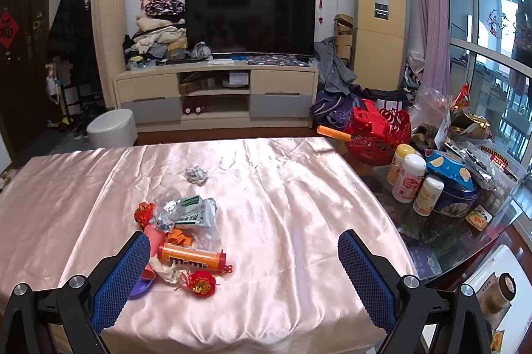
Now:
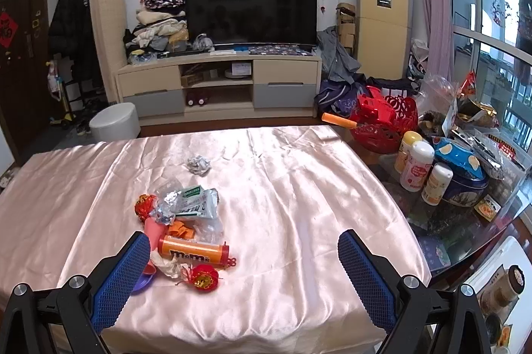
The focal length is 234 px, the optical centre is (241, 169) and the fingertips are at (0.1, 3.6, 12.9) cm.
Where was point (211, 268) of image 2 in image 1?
[209, 274]
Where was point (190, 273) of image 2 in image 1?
[188, 279]
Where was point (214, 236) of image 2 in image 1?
[211, 243]
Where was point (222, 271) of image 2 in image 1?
[219, 277]
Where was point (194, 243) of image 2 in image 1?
[193, 251]
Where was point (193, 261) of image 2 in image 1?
[191, 267]
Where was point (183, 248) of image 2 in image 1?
[182, 254]
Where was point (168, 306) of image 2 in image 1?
[167, 310]
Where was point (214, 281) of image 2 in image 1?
[211, 287]
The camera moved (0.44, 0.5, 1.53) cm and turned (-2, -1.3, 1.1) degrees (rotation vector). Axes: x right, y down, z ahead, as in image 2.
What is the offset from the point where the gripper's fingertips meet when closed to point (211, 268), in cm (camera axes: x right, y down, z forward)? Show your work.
In image 1: (209, 274)
Lens distortion: small
Corrected for the turn = (209, 274) rotated by (2, 1.3, -1.1) degrees = (217, 265)
Shift in x = 217 - 211 = 6 px, too small to triangulate
Depth by eye: about 28.0 cm
Right of the camera: about -3.8 cm
Down from the camera: about 12.7 cm
From the fingertips = (right, down, depth) - fingertips = (-3.8, 12.7, 28.0) - (0.1, 3.6, 12.9) = (-3.9, 9.1, 15.1) cm
Would the fingertips close on that exact spot? no
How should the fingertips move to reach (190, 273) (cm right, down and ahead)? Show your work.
In image 1: (188, 279)
Lens distortion: too large to triangulate
Depth by eye: about 27.0 cm
Right of the camera: about -6.5 cm
Down from the camera: about 13.2 cm
From the fingertips = (right, down, depth) - fingertips = (-6.5, 13.2, 27.0) - (0.1, 3.6, 12.9) = (-6.6, 9.6, 14.1) cm
Would the fingertips close on that exact spot? no
